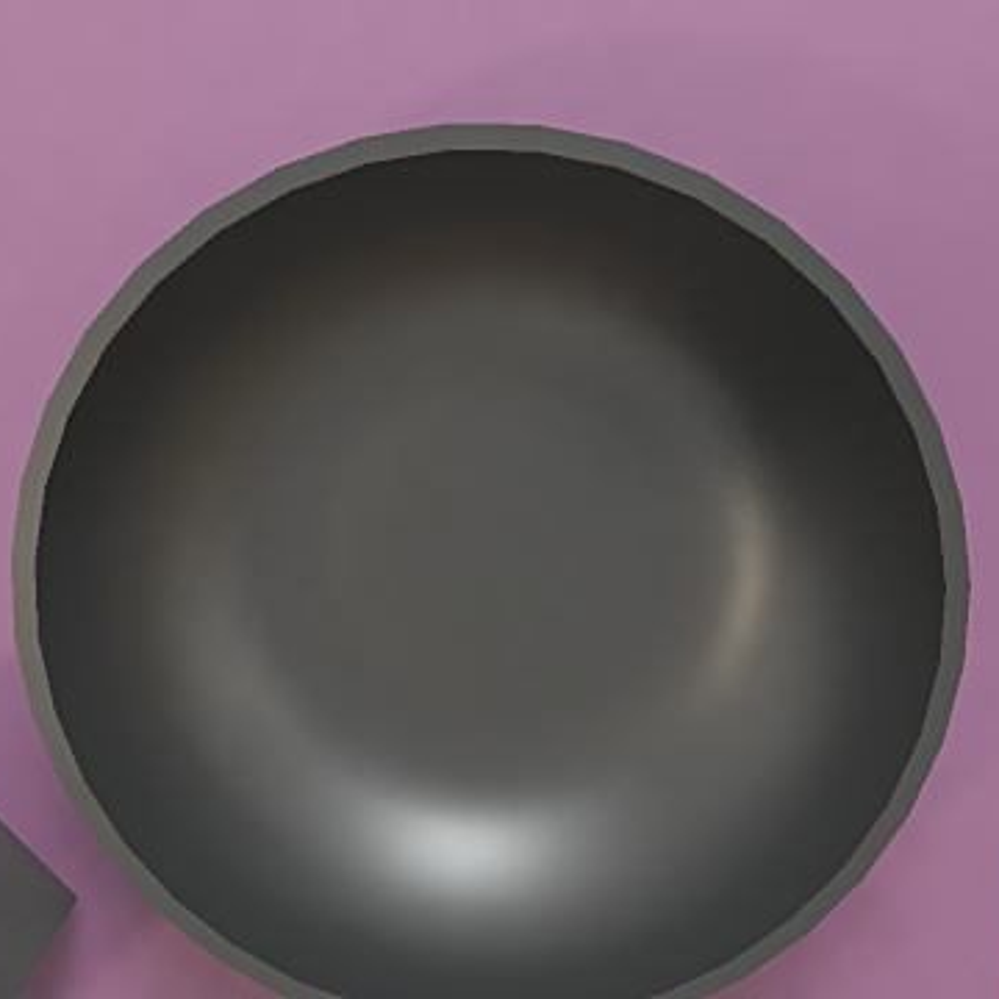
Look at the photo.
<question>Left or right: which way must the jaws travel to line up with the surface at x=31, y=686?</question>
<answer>left</answer>
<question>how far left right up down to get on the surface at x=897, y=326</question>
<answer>5.7 cm right and 3.5 cm up</answer>
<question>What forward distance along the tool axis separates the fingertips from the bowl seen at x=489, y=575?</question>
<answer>9.4 cm</answer>
